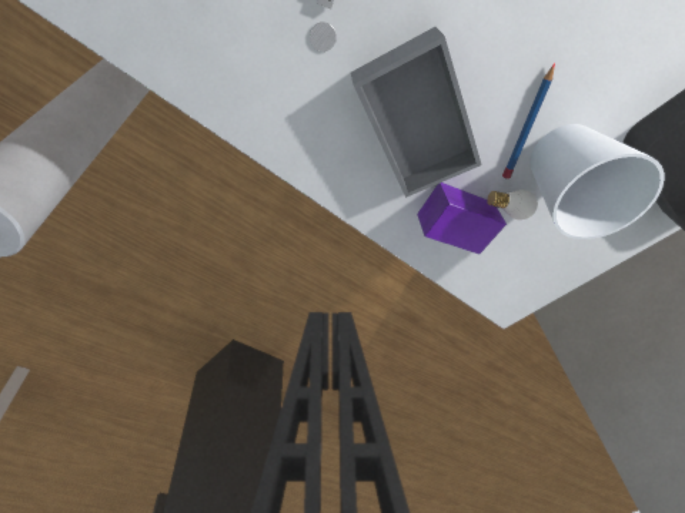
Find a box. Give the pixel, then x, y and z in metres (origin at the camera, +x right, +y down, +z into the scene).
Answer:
(460, 218), at (0.123, -0.039, 0.426)

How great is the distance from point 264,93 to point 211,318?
1.308m

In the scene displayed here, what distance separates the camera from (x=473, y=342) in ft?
5.729

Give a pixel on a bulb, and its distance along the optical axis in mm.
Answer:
(514, 203), 438 mm

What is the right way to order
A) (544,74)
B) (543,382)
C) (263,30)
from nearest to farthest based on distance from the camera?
(263,30) → (544,74) → (543,382)

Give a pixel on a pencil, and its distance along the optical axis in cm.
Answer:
(528, 123), 39.6 cm

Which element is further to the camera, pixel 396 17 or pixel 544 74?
pixel 544 74

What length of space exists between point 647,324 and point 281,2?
0.757 metres

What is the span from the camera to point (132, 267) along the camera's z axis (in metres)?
1.333

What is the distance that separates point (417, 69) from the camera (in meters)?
0.359

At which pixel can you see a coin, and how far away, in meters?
(323, 36), 0.337 meters

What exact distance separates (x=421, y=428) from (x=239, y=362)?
4.075ft

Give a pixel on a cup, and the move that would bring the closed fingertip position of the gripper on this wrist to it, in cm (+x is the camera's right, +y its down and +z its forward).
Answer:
[600,188], offset (26.5, -8.8, 29.5)

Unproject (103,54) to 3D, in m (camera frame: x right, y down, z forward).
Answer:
(-0.204, -0.172, 0.336)

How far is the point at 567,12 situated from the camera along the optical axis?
340 millimetres

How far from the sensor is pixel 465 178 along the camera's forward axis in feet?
1.456

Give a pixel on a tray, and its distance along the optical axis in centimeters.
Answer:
(418, 111), 38.6 centimeters

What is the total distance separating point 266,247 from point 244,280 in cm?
17.6

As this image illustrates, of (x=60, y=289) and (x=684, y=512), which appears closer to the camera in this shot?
(x=684, y=512)

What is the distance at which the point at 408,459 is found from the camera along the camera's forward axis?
2.583 meters

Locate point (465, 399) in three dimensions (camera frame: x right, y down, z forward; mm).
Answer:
(633, 742, 2087)

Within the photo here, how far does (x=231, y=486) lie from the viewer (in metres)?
1.270

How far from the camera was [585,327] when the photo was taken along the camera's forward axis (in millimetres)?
776
